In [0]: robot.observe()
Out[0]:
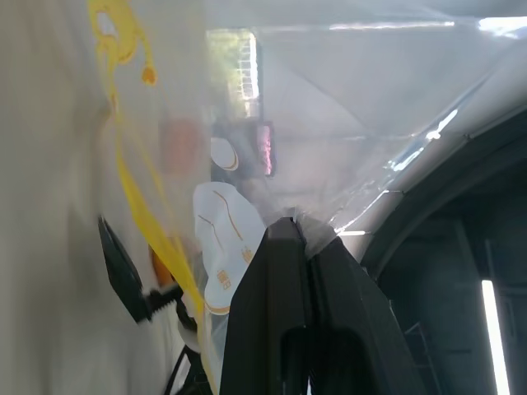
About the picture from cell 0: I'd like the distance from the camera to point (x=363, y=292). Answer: 6.5 cm.
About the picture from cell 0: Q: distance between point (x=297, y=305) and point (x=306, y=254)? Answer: 1.7 cm.
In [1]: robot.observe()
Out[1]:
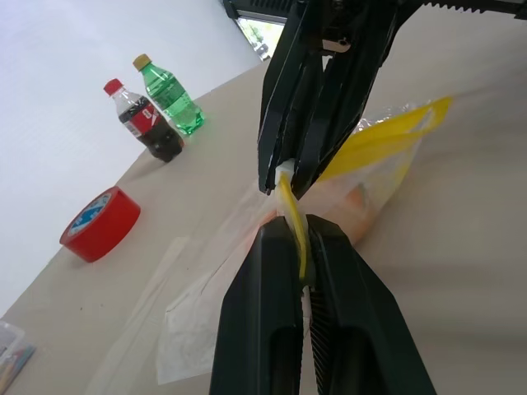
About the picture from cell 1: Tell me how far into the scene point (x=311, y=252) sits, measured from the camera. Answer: 8.0 cm.
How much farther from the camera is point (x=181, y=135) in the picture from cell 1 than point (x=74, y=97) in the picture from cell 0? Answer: 47.3 cm.
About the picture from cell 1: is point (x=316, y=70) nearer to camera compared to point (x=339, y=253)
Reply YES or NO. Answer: NO.
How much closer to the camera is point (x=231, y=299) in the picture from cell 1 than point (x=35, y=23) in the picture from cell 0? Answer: 9.3 cm.
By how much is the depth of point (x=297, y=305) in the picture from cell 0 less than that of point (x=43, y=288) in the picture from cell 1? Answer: 45.2 cm.
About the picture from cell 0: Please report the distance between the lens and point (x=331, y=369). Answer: 6.3 cm.
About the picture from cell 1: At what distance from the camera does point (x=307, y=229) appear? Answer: 8.6 cm.
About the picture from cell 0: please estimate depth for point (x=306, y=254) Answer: 7.7 cm.
